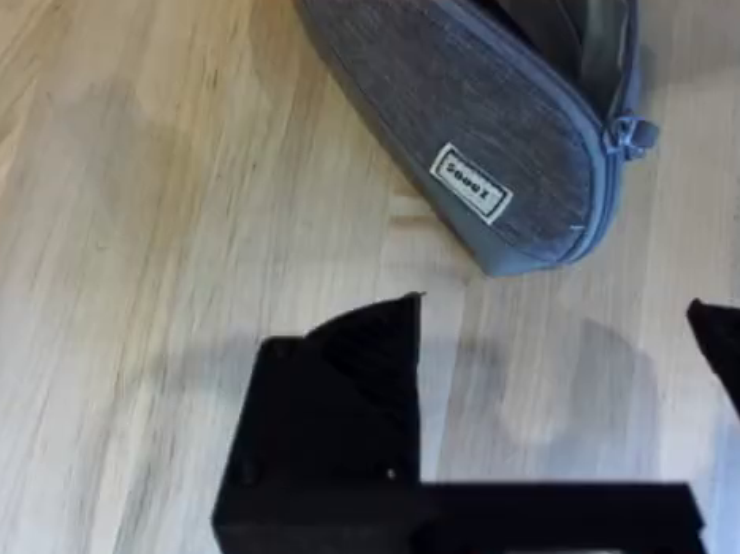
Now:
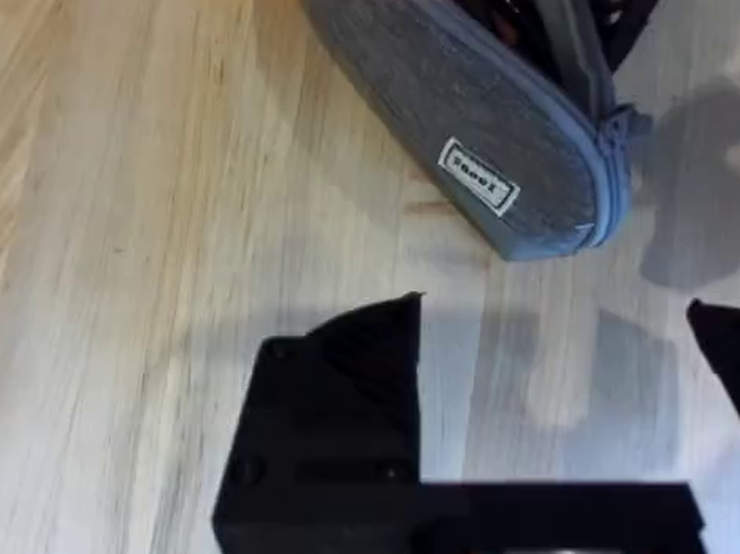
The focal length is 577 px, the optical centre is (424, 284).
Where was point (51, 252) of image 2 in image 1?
[31, 247]
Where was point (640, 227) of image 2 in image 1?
[616, 250]
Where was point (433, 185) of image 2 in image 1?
[420, 199]
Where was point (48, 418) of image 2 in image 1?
[16, 415]
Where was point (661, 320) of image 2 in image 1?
[634, 335]
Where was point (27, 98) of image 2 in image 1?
[18, 94]
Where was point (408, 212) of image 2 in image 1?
[392, 225]
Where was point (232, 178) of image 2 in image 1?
[219, 182]
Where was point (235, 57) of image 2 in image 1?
[229, 66]
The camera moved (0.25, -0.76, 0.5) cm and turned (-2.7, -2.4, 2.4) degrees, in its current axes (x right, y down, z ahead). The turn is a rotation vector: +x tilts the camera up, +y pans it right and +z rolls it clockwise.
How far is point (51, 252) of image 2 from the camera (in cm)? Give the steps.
In image 1: (31, 247)
Lens distortion: small
With the camera's turn undone = (31, 247) rotated by (2.7, 2.4, -2.4) degrees = (62, 237)
Disparity in y = 237 - 252 = -15 px
Pixels from centre = 237 - 284 = -47 px
Depth = (focal length * move down - pixels from centre * move ahead) / disparity = (577 * (-0.76) - (-47) * 0.5) / (-15) = (-438.52 - (-23.5)) / (-15) = -415.02 / (-15) = 27.7 cm
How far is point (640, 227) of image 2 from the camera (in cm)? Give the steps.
In image 1: (616, 250)
Lens distortion: small
With the camera's turn undone = (616, 250) rotated by (2.7, 2.4, -2.4) degrees = (642, 213)
Disparity in y = 213 - 227 = -14 px
Pixels from centre = 213 - 284 = -71 px
Depth = (focal length * move down - pixels from centre * move ahead) / disparity = (577 * (-0.76) - (-71) * 0.5) / (-14) = (-438.52 - (-35.5)) / (-14) = -403.02 / (-14) = 28.8 cm
